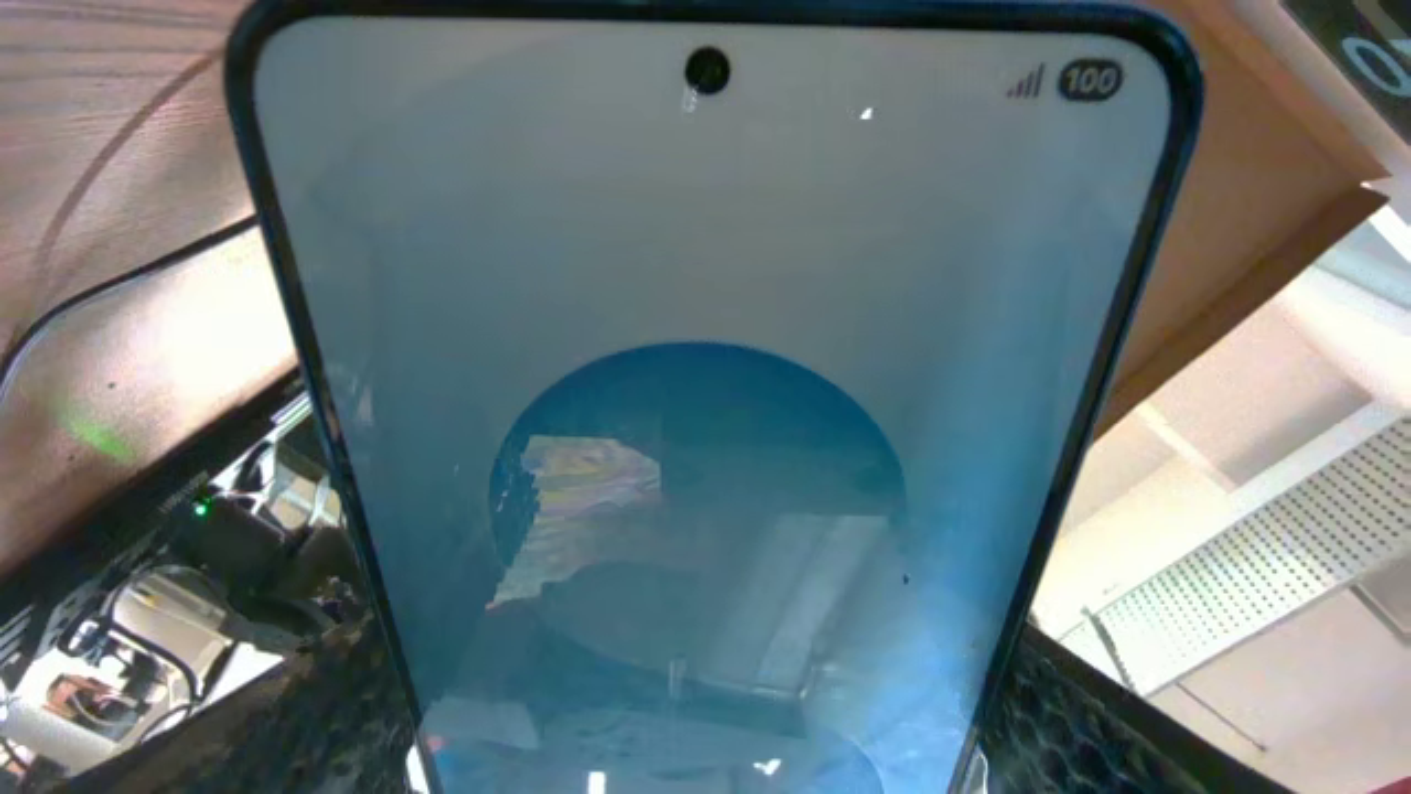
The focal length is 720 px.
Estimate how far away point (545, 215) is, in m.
0.061
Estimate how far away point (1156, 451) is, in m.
2.937
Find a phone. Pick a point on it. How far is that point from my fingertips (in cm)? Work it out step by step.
Where the fingertips would meet: pixel (699, 652), depth: about 9.5 cm
Phone: pixel (713, 252), depth: about 6.2 cm
Ahead = object depth - fingertip depth = 6.2 - 9.5 = -3.3 cm
Right of the fingertips: about 0.2 cm
Down from the fingertips: about -4.6 cm
Straight-line distance = sqrt(ahead^2 + right^2 + down^2) = sqrt((-3.3)^2 + 0.2^2 + (-4.6)^2) = 5.7 cm
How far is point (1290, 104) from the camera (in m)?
0.891
